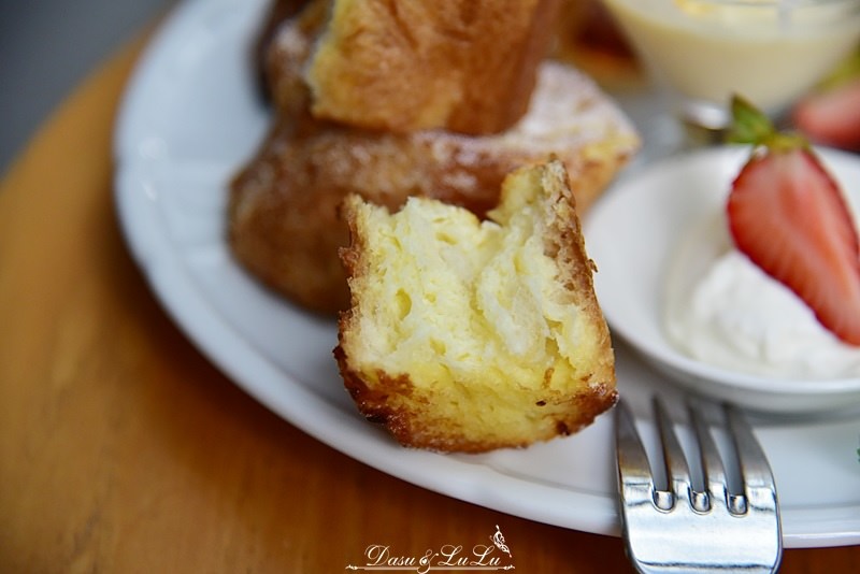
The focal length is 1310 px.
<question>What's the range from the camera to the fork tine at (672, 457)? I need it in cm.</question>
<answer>~22cm</answer>
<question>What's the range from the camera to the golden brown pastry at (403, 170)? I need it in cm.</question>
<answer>~26cm</answer>
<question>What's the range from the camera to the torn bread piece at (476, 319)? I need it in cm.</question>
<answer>~21cm</answer>
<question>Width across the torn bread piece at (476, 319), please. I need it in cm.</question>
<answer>~5cm</answer>
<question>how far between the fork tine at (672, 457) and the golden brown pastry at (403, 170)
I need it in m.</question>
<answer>~0.08m</answer>
